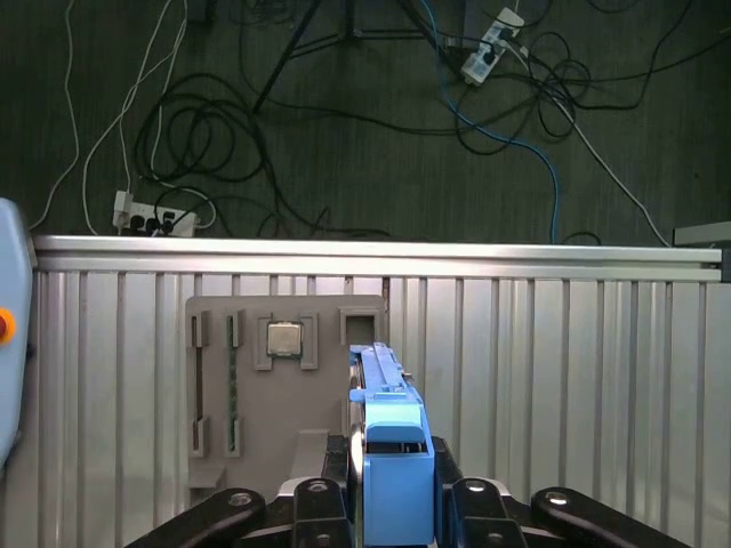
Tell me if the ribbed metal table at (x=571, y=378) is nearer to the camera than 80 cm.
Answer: yes
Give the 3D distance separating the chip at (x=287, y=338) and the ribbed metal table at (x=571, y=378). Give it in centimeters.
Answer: 31 cm
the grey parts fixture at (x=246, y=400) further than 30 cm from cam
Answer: yes
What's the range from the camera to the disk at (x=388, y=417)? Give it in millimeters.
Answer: 133 mm
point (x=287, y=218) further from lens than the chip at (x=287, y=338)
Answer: yes
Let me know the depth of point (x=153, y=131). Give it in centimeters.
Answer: 131 cm
